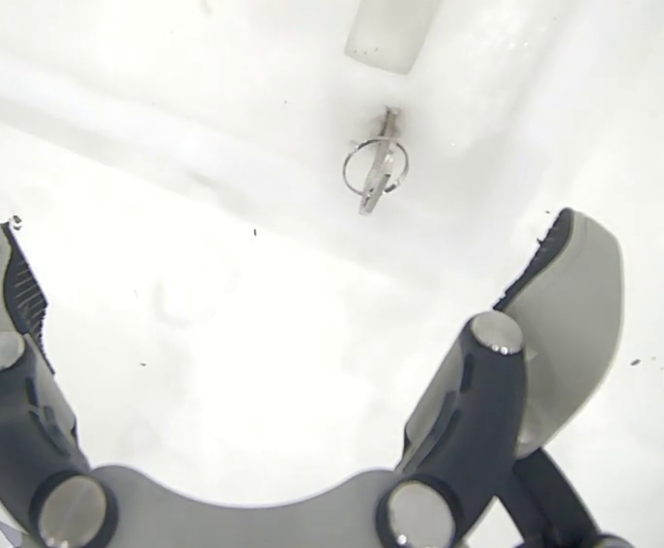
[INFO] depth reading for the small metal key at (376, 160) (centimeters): 15.8
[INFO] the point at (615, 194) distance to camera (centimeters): 18.9
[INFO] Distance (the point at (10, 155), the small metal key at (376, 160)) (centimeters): 18.9
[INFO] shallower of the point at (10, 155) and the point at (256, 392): point at (10, 155)
